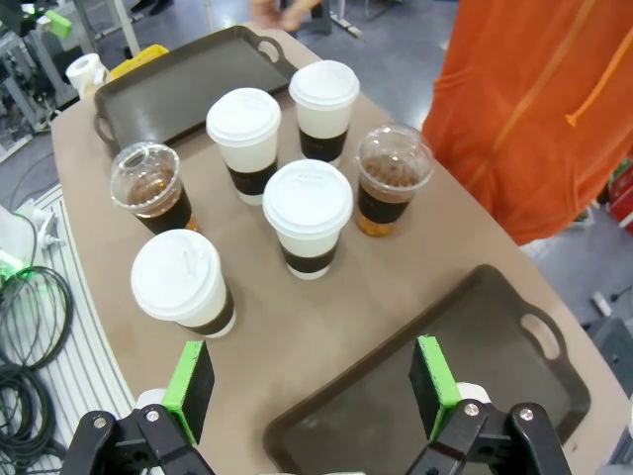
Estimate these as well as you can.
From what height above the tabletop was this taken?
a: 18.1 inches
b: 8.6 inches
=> a
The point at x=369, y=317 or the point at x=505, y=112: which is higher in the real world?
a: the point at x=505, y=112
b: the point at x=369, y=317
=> a
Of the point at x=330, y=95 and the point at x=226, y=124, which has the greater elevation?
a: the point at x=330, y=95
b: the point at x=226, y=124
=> b
